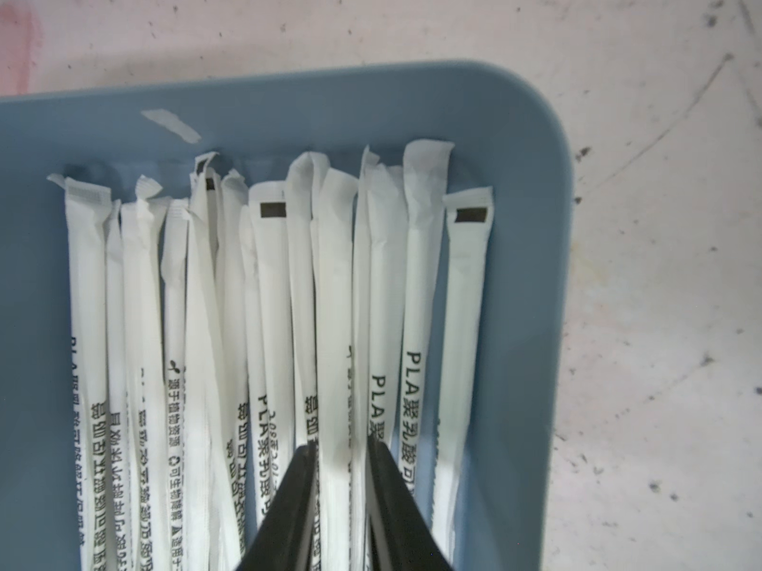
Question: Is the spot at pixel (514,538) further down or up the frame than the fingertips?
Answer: Down

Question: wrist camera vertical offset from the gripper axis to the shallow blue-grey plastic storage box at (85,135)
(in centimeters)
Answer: Up: 8.0 cm

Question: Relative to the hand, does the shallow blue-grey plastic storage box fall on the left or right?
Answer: Left

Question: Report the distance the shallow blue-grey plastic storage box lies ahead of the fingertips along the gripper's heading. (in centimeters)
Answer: Approx. 6.1 cm

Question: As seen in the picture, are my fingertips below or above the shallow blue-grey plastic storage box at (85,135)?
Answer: Below

